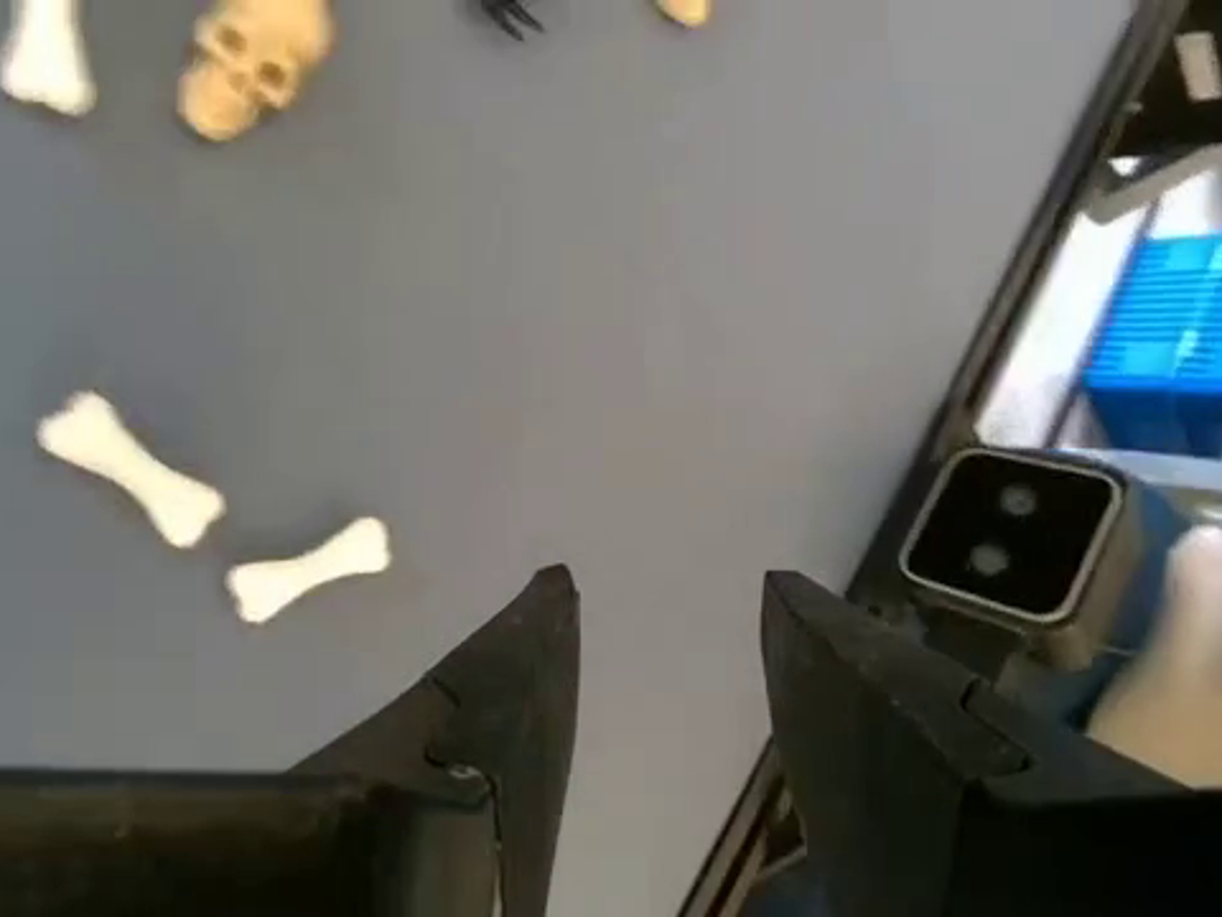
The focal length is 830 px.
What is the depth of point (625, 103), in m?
0.159
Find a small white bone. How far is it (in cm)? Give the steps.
Position in the image: (85, 436)
Edges: (59, 411), (205, 531)
Apparent span = sqrt((205 - 59)**2 + (531 - 411)**2) = 189 px
Actual span ~ 2.5 cm
Depth = focal length * actual span / apparent span = 830 * 2.5 / 189 = 11.0 cm
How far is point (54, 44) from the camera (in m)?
0.102
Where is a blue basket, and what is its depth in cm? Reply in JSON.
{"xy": [1200, 301], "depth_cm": 188.3}
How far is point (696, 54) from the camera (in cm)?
16.8
